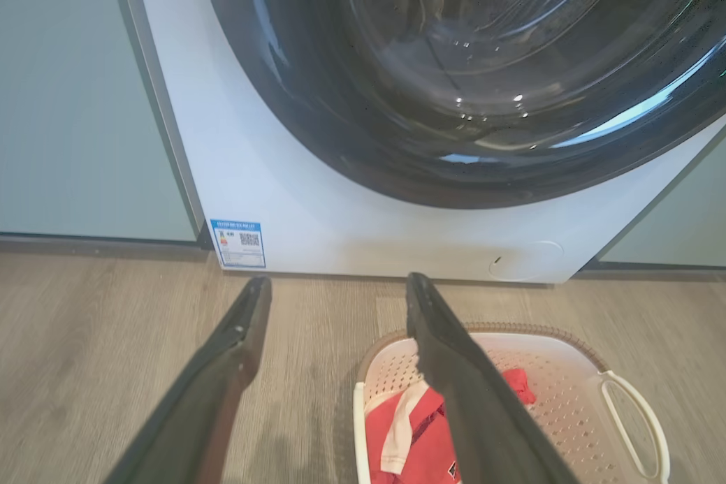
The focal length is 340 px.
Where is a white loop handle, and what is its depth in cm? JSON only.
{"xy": [658, 477], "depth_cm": 30.6}
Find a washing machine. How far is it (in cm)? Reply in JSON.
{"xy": [441, 138], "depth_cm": 34.5}
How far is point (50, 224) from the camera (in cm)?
48.4
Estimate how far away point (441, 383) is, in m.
0.078
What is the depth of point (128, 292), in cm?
55.6
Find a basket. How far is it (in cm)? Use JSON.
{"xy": [571, 378], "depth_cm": 40.8}
